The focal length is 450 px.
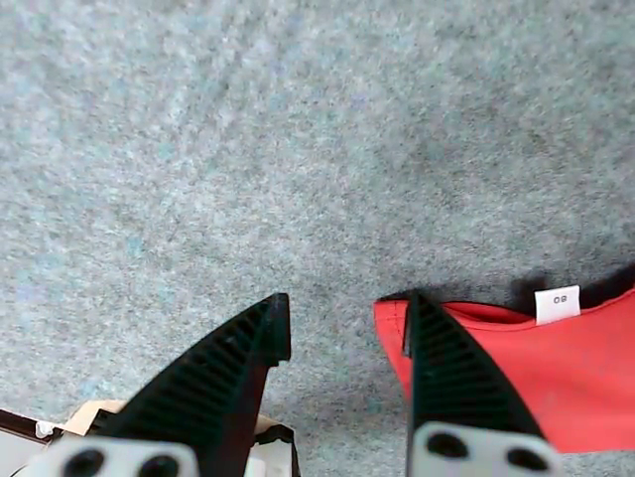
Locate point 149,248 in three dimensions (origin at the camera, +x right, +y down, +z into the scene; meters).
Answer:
(-0.068, 0.006, 0.194)

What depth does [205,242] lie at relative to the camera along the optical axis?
0.623 ft

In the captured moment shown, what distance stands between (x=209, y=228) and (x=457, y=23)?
11.5 centimetres

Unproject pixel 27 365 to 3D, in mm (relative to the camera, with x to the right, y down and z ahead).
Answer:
(-155, 72, 250)

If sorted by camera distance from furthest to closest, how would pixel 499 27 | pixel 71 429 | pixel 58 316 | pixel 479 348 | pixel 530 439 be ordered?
pixel 71 429 → pixel 58 316 → pixel 499 27 → pixel 479 348 → pixel 530 439

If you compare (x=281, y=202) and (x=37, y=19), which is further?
(x=281, y=202)

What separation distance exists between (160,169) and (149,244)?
0.038m

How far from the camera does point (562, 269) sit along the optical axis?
0.188 m

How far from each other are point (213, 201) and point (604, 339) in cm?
17.8

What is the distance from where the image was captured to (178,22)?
0.138 m

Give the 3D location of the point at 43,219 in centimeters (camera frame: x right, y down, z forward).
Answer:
(-10.9, -0.6, 18.7)

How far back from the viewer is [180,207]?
0.179 meters

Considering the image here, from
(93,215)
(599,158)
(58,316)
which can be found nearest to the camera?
(599,158)

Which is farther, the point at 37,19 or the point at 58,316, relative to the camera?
the point at 58,316

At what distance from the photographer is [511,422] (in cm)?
8.1

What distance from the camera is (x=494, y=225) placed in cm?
17.7

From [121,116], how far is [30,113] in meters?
0.033

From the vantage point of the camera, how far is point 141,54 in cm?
14.5

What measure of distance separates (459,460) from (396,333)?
0.142m

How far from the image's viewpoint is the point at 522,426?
0.080 meters

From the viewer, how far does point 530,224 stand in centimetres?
17.6

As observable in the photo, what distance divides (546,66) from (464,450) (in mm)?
119

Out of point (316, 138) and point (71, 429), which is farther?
point (71, 429)
